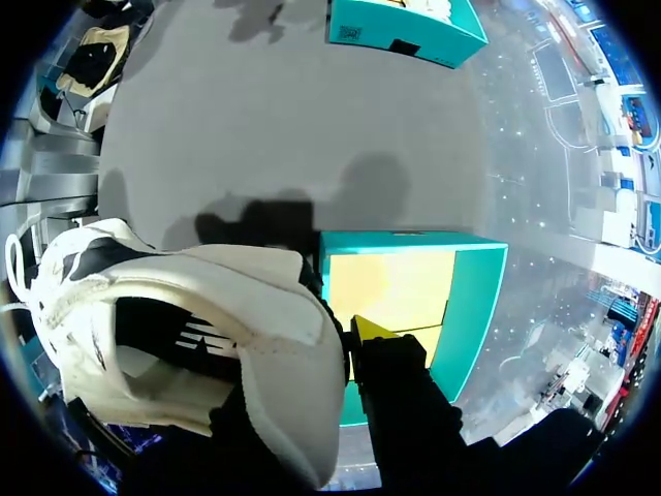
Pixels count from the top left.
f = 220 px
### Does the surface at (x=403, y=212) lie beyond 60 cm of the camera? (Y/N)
N

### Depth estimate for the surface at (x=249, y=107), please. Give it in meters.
Approx. 0.333 m

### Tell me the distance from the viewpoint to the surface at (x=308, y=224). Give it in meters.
Approx. 0.382 m

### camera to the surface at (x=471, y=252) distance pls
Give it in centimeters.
Approx. 36.4 cm

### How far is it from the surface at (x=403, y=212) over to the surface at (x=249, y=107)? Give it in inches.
Approx. 13.8 in

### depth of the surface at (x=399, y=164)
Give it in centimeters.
Approx. 37.8 cm

